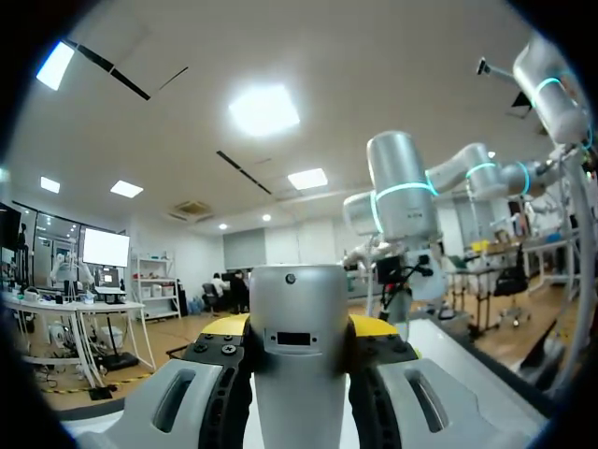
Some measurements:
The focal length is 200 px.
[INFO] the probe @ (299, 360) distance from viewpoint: 7.1 centimetres
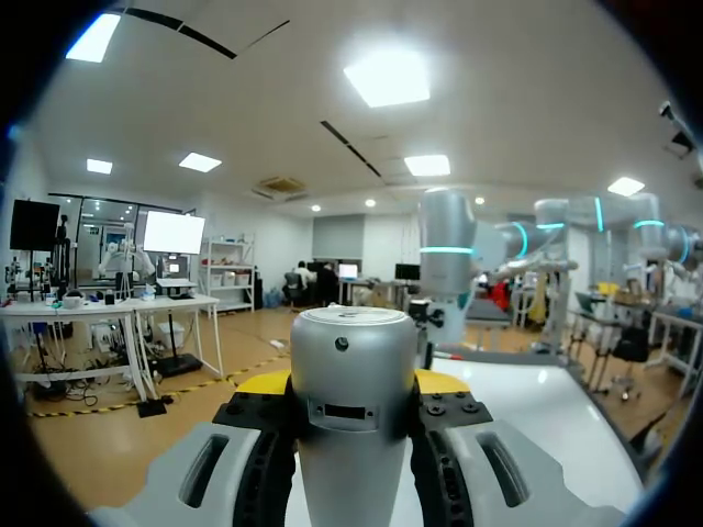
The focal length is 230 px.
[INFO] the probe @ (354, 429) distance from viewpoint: 7.0 centimetres
